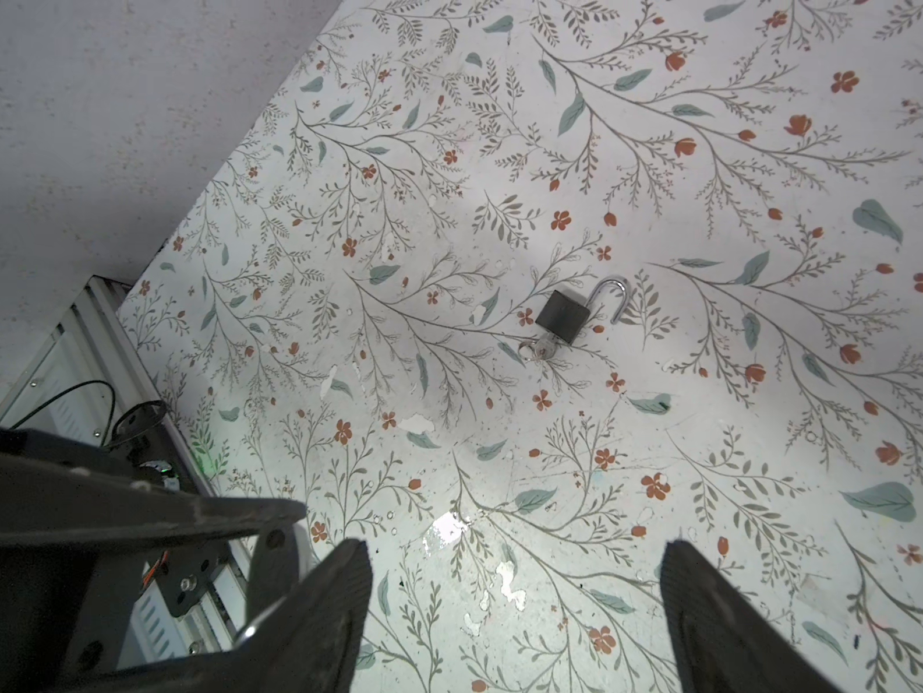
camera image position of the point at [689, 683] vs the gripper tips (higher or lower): lower
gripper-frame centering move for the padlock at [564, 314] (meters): right 0.039, then down 0.026
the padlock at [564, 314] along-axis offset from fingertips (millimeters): 203
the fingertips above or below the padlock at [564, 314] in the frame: below
